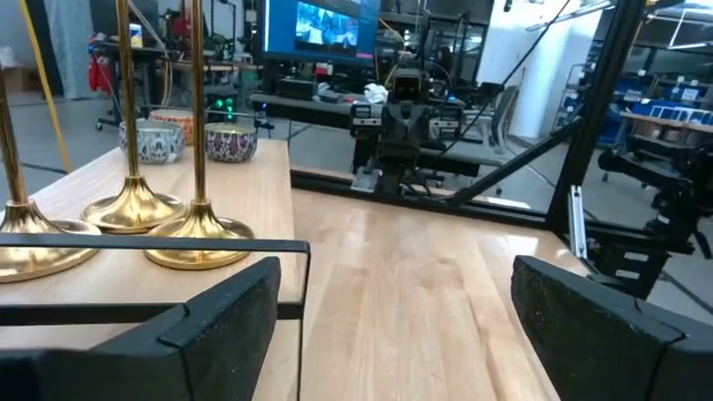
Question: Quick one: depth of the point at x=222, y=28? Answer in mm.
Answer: 5136

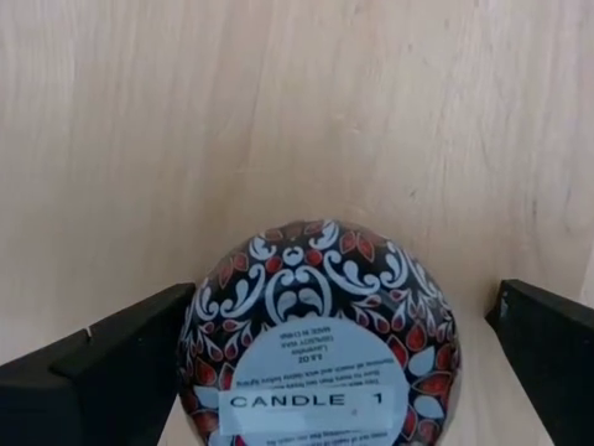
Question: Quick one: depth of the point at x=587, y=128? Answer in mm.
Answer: 78

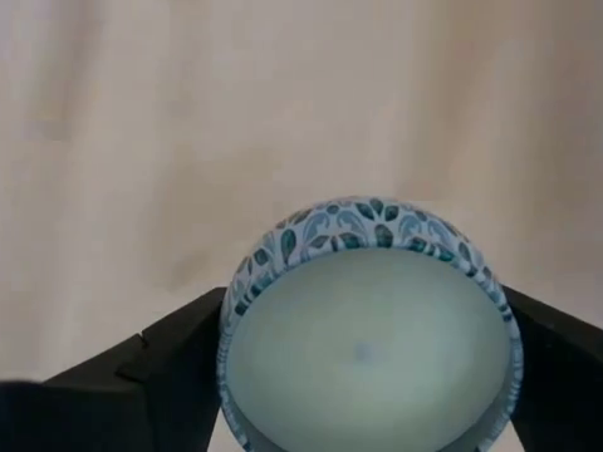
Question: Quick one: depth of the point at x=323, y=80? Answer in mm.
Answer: 247

